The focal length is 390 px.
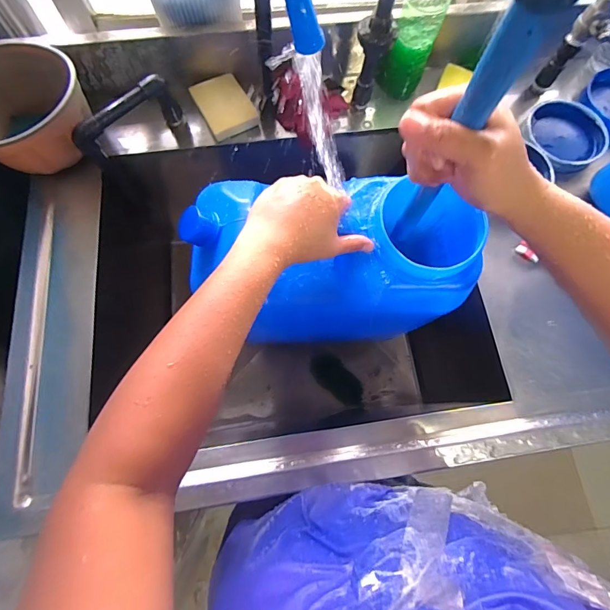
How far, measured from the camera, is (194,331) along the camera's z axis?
0.31m

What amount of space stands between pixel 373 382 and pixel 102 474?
65.1 centimetres

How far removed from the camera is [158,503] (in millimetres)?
283

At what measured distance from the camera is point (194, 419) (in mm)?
301

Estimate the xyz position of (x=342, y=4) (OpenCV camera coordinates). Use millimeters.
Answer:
(65, -530, 612)

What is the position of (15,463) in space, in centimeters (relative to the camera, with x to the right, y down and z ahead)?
(-33.7, 17.8, 47.8)

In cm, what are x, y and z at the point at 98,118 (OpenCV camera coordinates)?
(-27.1, -24.7, 47.4)

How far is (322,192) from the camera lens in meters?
0.35

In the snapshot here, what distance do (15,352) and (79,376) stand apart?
0.303ft

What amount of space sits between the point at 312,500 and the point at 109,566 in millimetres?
193

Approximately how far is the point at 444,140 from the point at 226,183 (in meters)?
0.28

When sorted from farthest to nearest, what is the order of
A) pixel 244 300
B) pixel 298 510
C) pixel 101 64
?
pixel 101 64 → pixel 298 510 → pixel 244 300

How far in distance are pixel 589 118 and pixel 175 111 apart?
0.65 m

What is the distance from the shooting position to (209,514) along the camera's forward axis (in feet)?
3.42

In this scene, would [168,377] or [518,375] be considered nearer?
[168,377]

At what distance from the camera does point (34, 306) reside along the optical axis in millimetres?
512

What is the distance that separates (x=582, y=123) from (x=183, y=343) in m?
0.69

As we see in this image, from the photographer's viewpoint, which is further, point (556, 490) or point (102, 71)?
point (556, 490)

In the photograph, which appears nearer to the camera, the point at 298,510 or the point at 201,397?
the point at 201,397

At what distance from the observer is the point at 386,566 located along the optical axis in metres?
0.25

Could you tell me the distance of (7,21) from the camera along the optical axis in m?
0.51

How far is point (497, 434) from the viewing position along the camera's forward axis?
0.50 meters

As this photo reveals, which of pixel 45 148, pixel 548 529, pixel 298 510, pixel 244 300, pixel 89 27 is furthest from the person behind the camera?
pixel 548 529
